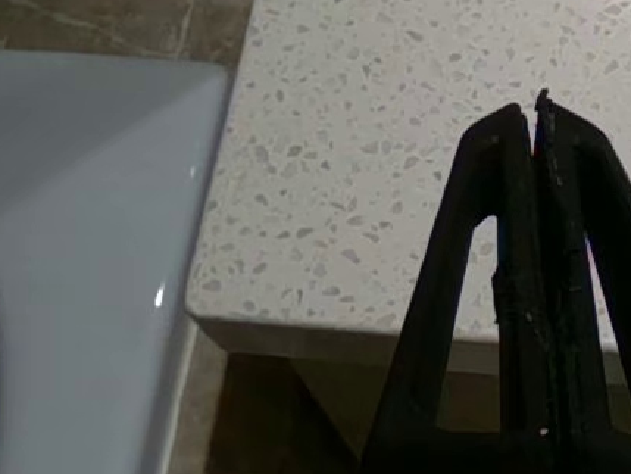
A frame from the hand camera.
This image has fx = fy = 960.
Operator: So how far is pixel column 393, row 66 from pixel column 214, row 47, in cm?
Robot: approx 34.5 centimetres
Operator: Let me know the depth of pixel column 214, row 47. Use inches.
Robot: 24.5 inches.
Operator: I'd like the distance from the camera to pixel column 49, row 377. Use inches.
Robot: It's about 20.8 inches away.
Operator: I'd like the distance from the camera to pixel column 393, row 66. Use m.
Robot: I'd estimate 0.297 metres.
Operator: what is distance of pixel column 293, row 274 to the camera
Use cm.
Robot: 27.6 centimetres from the camera.
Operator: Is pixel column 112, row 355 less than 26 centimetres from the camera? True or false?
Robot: false
